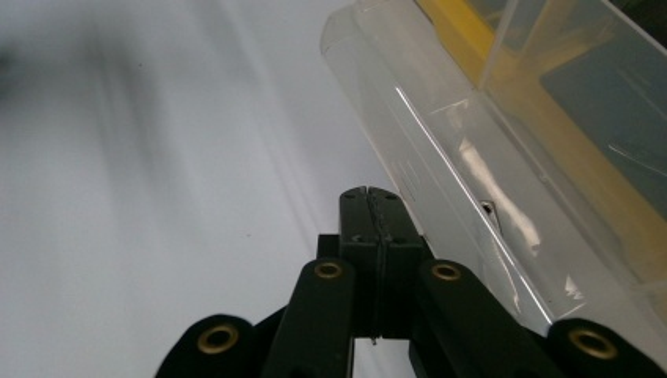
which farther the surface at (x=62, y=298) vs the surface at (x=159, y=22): The surface at (x=159, y=22)
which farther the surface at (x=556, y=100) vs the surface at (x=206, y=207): The surface at (x=206, y=207)
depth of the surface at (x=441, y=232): 18 cm
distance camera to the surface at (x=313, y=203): 20 cm
